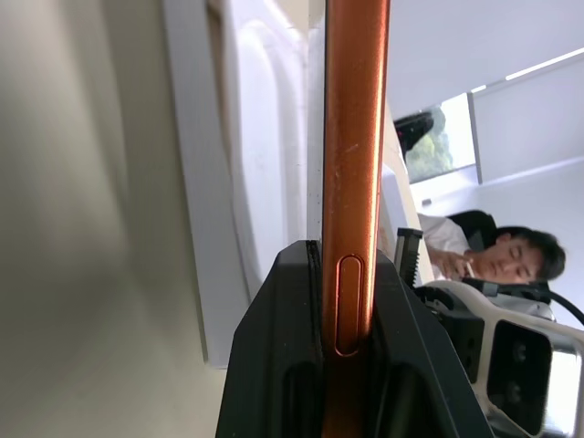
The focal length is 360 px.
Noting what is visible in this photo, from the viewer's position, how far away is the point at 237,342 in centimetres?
6.1

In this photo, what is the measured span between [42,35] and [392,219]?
15.20 inches

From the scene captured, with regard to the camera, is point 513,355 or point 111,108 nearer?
point 111,108

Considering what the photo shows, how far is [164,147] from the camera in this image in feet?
0.470

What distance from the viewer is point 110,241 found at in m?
0.113

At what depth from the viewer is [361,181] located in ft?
0.202

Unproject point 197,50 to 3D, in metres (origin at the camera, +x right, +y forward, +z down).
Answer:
(-0.047, 0.178, -0.084)

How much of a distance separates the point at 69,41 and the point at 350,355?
128 millimetres

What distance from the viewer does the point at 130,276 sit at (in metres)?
0.115

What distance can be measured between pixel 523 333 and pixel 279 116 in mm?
190

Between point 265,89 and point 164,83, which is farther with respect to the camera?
point 265,89

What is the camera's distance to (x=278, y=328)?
2.41 inches

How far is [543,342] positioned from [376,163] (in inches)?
5.38

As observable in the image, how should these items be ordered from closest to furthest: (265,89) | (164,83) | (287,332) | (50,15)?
(287,332) → (50,15) → (164,83) → (265,89)

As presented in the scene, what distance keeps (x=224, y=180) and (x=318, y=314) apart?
114mm

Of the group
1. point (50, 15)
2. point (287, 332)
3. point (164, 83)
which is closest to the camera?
point (287, 332)

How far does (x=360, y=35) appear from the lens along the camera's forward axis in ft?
0.197

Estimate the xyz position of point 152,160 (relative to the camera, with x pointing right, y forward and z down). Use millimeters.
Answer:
(-52, 135, -22)

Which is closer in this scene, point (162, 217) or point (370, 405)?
point (370, 405)

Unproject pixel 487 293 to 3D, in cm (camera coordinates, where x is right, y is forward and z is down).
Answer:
(12.7, 23.2, 4.8)

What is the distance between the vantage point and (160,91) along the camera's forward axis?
0.149 meters

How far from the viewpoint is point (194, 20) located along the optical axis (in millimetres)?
183
